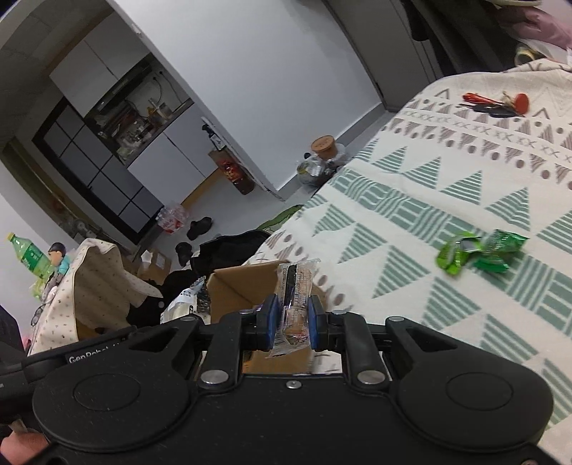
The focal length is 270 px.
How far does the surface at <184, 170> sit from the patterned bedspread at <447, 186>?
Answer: around 2456 mm
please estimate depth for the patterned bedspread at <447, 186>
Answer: around 347 mm
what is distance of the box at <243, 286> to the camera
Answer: around 391 mm
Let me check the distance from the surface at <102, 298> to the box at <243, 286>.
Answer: around 892 mm
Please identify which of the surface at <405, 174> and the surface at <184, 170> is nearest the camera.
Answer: the surface at <405, 174>
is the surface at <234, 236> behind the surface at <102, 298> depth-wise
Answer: yep
